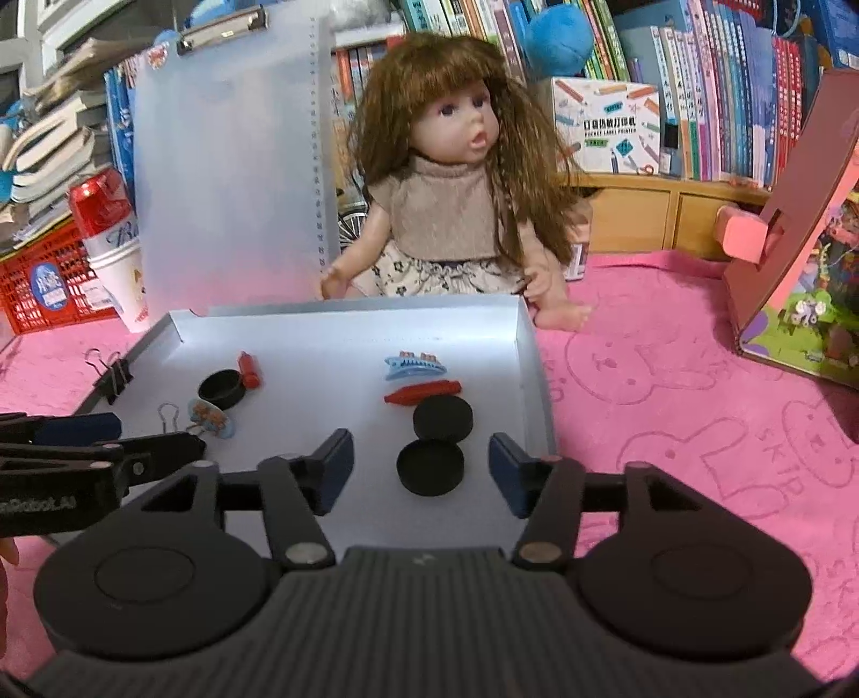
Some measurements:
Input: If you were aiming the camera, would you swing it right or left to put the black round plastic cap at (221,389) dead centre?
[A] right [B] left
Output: B
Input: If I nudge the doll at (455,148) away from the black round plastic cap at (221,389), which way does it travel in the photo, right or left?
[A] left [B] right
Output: B
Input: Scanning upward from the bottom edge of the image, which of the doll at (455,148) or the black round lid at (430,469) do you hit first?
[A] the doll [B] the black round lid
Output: B
